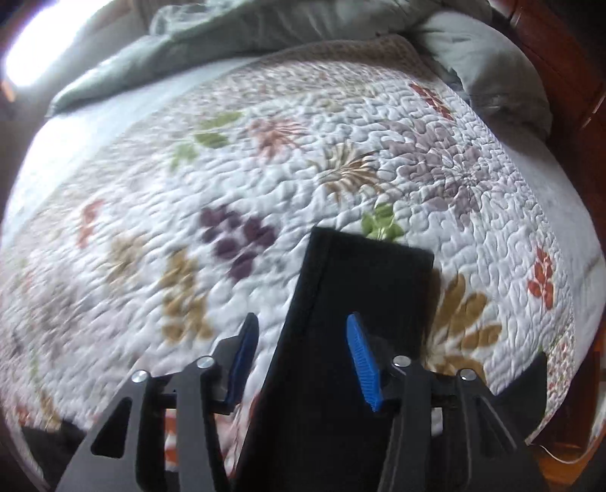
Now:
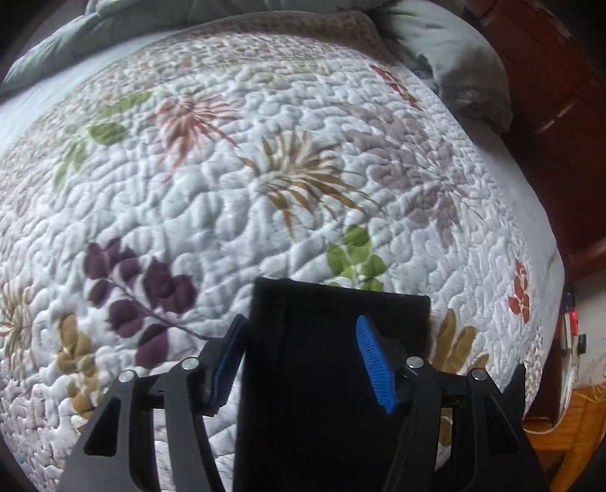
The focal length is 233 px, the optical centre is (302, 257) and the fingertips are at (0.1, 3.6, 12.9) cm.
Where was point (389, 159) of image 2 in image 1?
[417, 160]
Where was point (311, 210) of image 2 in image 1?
[353, 193]
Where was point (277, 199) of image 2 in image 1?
[331, 186]
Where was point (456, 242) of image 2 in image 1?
[473, 225]
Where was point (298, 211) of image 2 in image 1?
[345, 193]
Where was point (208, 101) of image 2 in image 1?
[285, 121]
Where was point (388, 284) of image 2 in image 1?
[404, 243]
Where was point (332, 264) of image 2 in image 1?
[365, 226]
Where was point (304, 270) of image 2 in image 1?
[345, 227]
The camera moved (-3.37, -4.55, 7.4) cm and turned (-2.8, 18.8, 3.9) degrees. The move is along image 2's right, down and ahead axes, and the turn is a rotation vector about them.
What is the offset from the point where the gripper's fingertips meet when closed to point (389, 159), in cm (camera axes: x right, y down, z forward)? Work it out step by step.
Same point in image 1: (417, 160)
Lens distortion: too large to triangulate
Estimated depth ≈ 19.0 cm
Right of the camera ≈ 8.1 cm
Down from the camera ≈ -9.1 cm
Offset = (right, down, depth) - fingertips = (8.1, -9.1, 19.0) - (0.1, 3.6, 12.9) = (8.0, -12.7, 6.1) cm
Would the fingertips close on that exact spot? no
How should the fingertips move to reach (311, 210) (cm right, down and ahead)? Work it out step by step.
Same point in image 1: (353, 193)
Lens distortion: too large to triangulate
Estimated depth ≈ 15.2 cm
Right of the camera = (x - centre x) × depth / focal length = (311 - 302) × 15.2 / 233 = 0.6 cm
Down from the camera = (y - centre y) × depth / focal length = (210 - 257) × 15.2 / 233 = -3.1 cm
Offset = (right, down, depth) - fingertips = (0.6, -3.1, 15.2) - (0.1, 3.6, 12.9) = (0.5, -6.7, 2.3) cm
Would the fingertips close on that exact spot? no
